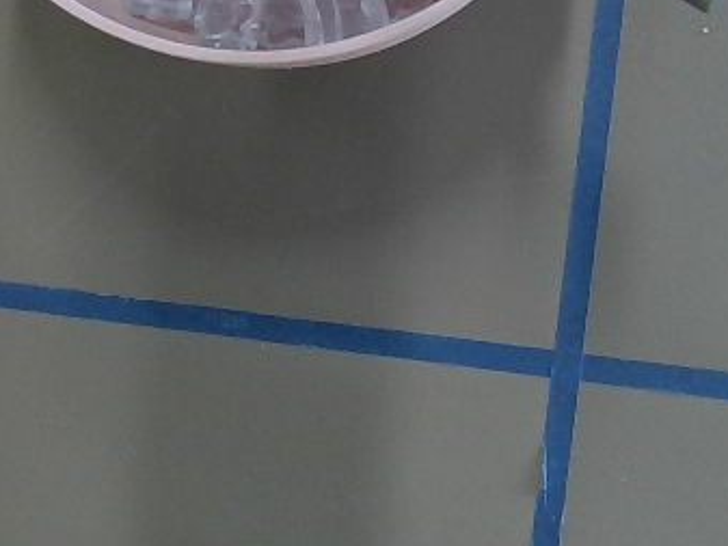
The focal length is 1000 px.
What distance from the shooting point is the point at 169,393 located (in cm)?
36.7

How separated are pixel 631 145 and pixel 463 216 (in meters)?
0.065

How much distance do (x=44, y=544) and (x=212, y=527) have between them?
0.063m

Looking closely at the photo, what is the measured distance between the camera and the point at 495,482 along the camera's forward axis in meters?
0.356

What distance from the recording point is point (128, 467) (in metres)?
0.368

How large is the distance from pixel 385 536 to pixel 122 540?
96 mm

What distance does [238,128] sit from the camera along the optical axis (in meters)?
0.367

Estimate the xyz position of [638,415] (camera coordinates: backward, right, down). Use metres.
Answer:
(-0.352, 0.097, 0.050)

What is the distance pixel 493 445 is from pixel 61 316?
0.540ft

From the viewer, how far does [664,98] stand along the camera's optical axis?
35.3cm

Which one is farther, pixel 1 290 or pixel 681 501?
pixel 1 290

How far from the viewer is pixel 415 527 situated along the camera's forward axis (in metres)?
0.359

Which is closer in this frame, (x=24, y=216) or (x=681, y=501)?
(x=681, y=501)

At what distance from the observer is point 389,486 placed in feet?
1.180

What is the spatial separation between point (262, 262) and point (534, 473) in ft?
0.405

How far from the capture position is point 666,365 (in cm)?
35.2

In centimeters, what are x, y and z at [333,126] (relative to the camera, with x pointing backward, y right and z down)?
(-36.3, -1.1, -5.4)

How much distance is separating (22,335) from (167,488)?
0.256ft

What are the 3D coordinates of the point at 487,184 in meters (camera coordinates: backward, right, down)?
(-0.358, 0.044, -0.032)

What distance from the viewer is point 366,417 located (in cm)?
36.1
